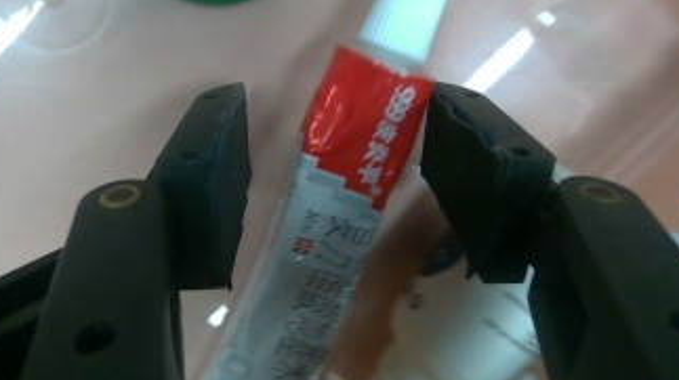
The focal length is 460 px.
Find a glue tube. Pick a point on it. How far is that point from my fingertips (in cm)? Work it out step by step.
Where the fingertips would meet: pixel (333, 129), depth ≈ 10.8 cm
Glue tube: pixel (371, 99), depth ≈ 8.2 cm
Forward = object depth - fingertip depth = 8.2 - 10.8 = -2.6 cm
Right of the fingertips ≈ 0.6 cm
Down from the fingertips ≈ -0.4 cm
Straight-line distance = √(forward² + right² + down²) = √((-2.6)² + 0.6² + (-0.4)²) = 2.7 cm
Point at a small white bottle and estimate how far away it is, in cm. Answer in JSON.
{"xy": [463, 349], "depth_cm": 9.2}
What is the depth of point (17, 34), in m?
0.100
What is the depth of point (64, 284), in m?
0.049
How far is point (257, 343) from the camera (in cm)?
9.4
